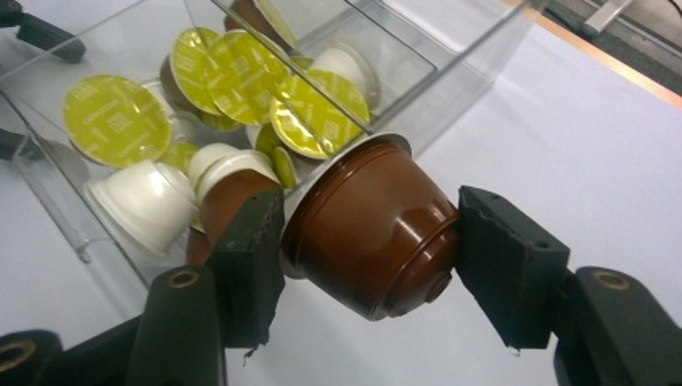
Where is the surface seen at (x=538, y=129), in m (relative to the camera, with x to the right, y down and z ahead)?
(0.169, -0.054, 0.298)

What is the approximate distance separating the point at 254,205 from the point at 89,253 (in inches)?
8.16

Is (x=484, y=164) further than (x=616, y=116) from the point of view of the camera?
No

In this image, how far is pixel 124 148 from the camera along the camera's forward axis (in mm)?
184

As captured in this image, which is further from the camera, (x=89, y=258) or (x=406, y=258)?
(x=89, y=258)

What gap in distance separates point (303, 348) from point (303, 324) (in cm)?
1.4

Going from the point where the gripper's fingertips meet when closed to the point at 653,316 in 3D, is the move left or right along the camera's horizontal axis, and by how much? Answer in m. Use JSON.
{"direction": "right", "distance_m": 0.042}

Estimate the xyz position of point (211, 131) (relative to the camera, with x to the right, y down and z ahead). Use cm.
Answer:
(-9.4, -4.5, 25.6)

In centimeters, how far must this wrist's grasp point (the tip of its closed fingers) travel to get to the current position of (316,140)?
8.1

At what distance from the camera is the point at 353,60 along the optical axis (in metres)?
0.208

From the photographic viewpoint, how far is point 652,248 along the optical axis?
25.9cm

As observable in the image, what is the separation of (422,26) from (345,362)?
1.001 feet

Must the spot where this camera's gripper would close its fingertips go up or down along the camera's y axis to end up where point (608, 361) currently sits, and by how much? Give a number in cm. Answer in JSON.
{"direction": "down", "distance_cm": 1.8}

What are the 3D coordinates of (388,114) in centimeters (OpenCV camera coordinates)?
(2.1, -3.5, 15.7)

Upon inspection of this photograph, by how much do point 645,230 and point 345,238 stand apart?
293 millimetres

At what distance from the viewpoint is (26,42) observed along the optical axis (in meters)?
0.272

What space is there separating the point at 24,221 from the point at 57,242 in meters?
0.029

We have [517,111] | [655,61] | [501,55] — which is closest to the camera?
[501,55]

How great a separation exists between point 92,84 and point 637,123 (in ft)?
1.356

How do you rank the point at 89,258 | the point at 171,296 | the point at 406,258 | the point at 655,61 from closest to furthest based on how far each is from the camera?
1. the point at 171,296
2. the point at 406,258
3. the point at 89,258
4. the point at 655,61

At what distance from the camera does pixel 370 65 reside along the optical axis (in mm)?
209

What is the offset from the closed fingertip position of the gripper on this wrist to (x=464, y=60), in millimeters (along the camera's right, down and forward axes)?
(54, -74, 64)

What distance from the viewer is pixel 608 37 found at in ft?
4.096

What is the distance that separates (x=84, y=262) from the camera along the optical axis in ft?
0.743

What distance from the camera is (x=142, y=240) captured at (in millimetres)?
161

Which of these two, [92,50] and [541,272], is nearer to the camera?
[541,272]

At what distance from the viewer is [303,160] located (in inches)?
7.91
